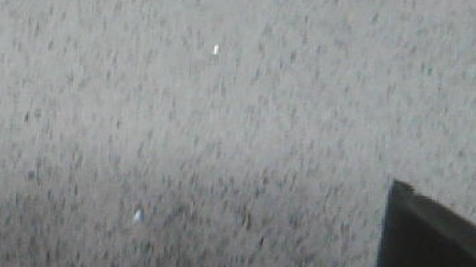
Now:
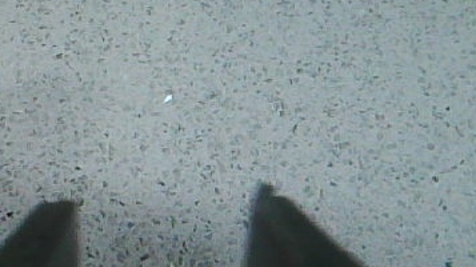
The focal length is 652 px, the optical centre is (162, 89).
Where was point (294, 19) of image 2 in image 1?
[260, 126]
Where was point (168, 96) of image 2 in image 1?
[137, 215]
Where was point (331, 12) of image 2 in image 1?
[296, 118]
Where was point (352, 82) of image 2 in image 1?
[318, 192]
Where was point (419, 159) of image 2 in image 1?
out of view
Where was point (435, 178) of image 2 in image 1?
out of view
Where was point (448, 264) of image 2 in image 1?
out of view
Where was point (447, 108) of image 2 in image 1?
hidden
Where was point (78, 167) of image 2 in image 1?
out of view
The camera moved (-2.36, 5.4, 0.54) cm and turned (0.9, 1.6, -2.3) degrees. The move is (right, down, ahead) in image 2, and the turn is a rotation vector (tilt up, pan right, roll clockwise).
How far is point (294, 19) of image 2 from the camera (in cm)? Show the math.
In image 1: (260, 126)
Lens distortion: small
Without the rotation = (260, 126) rotated by (-0.9, -1.6, 2.3) degrees = (240, 140)
Shift in y = 140 - 19 = 121 px
Pixels from centre = 140 - 89 = 51 px
Depth = (focal length * move down - pixels from centre * move ahead) / shift = (652 * 5.4 - 51 * 0.54) / 121 = (3520.8 - 27.54) / 121 = 3493.26 / 121 = 28.9 cm
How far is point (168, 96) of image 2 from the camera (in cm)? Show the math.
In image 1: (137, 215)
Lens distortion: small
Without the rotation = (137, 215) rotated by (-0.9, -1.6, 2.3) degrees = (113, 224)
Shift in y = 224 - 96 = 128 px
Pixels from centre = 224 - 89 = 135 px
Depth = (focal length * move down - pixels from centre * move ahead) / shift = (652 * 5.4 - 135 * 0.54) / 128 = (3520.8 - 72.9) / 128 = 3447.9 / 128 = 26.9 cm
